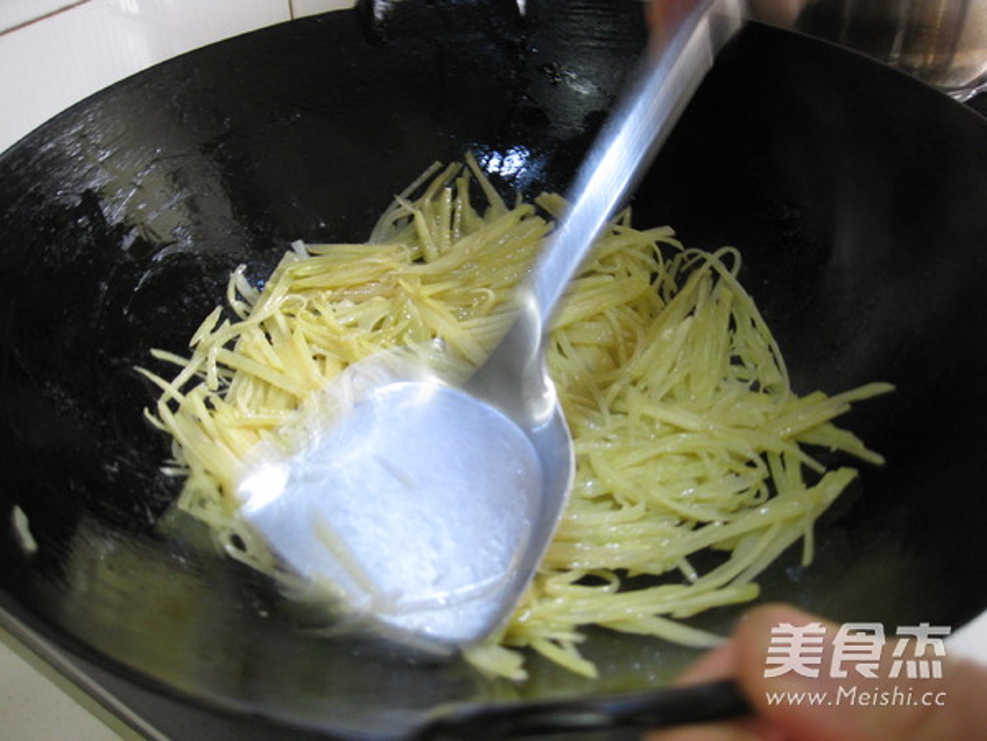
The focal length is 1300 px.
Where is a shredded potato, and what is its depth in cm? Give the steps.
Pixel: (612, 376)
Edges: (211, 316), (843, 488)
Size in pixels = sqrt((843 - 211)^2 + (488 - 316)^2) = 655 px
Physical size: about 23.5 cm
Depth = focal length * physical size / size in pixels = 1300 * 23.5 / 655 = 46.6 cm
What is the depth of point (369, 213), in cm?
52.0
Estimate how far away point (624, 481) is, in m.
0.441
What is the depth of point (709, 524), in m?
0.435
